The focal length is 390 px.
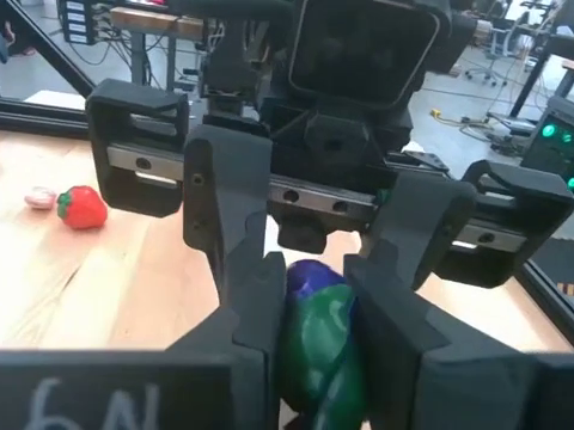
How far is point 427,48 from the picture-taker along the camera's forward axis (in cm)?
13.7

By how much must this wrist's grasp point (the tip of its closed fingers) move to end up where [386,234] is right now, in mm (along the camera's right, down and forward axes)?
(31, -10, 33)

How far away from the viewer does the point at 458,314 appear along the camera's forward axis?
406mm

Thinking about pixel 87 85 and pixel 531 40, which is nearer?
pixel 87 85

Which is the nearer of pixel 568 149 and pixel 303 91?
pixel 303 91

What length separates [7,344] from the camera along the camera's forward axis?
10.99 inches

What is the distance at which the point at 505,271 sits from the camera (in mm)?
178

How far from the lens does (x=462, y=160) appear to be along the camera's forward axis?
10.438 feet

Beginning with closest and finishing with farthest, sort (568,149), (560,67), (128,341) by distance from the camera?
(128,341), (568,149), (560,67)

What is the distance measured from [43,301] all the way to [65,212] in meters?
0.10

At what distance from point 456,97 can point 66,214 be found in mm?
4776

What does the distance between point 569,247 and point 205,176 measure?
109.04 inches

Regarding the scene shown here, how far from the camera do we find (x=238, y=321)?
0.07m

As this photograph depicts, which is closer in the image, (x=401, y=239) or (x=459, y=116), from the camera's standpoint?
(x=401, y=239)

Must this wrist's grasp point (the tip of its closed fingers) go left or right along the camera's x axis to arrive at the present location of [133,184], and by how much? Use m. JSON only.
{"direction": "left", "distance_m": 0.072}

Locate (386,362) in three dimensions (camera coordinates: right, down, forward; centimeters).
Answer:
(1.9, 2.8, 7.3)

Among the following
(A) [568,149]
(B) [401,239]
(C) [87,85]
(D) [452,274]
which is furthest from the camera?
(A) [568,149]

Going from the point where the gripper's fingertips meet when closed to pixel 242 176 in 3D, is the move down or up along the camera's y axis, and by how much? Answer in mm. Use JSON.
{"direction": "up", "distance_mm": 31}

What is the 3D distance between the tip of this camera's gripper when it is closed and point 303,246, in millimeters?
78

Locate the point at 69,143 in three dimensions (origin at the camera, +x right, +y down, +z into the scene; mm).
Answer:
(-319, -105, 552)

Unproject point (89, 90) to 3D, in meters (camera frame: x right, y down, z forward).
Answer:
(-0.285, -0.180, 0.541)

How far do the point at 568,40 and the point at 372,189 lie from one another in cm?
412.7

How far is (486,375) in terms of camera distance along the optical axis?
0.153 feet

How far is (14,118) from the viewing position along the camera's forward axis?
0.54 m

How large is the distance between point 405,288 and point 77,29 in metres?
2.05

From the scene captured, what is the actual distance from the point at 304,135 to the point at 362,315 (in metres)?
0.09

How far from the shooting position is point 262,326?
0.07 meters
